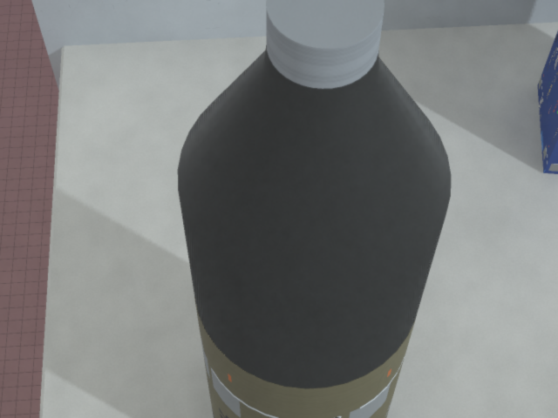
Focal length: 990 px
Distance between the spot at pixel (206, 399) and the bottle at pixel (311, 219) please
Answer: 10.4 inches
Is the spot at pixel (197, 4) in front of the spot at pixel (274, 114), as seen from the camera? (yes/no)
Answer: No
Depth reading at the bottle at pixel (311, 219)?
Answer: 11.1 inches
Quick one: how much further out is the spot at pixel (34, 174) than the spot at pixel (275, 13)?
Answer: 55.1 inches
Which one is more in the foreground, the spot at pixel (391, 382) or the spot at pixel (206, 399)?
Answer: The spot at pixel (391, 382)
